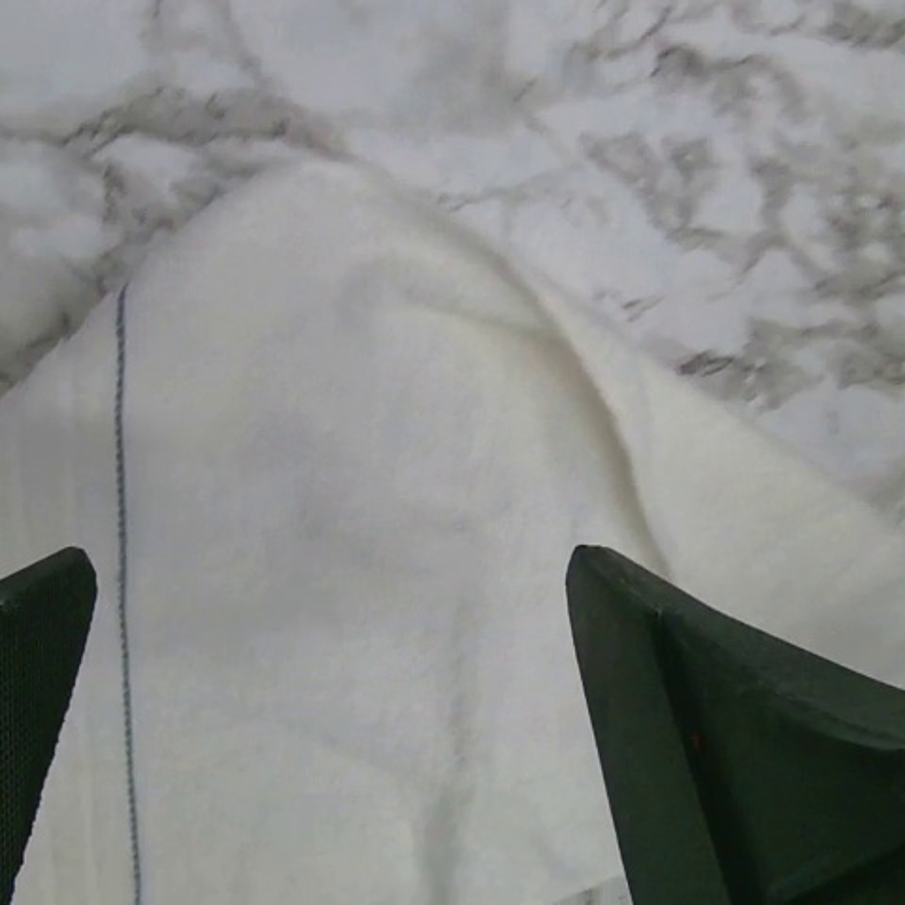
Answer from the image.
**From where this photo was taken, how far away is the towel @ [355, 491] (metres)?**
0.301 metres

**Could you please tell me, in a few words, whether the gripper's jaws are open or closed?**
Open

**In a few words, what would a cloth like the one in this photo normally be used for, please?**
Wiping or drying things

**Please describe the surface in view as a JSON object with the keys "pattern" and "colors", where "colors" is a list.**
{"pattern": "marble-like veining", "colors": ["white", "grey"]}

